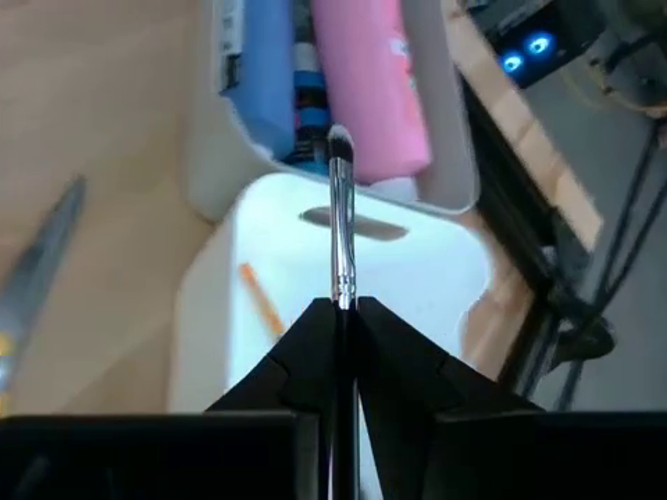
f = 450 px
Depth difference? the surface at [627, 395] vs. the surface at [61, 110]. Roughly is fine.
195 cm

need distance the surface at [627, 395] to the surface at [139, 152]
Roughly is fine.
253 cm

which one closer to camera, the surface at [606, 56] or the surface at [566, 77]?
The surface at [566, 77]

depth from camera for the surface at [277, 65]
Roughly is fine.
22 cm

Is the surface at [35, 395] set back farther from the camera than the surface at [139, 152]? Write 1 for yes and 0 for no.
0

